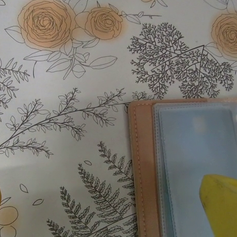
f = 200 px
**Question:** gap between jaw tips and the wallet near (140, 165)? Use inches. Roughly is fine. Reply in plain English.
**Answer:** Close to 2 in.

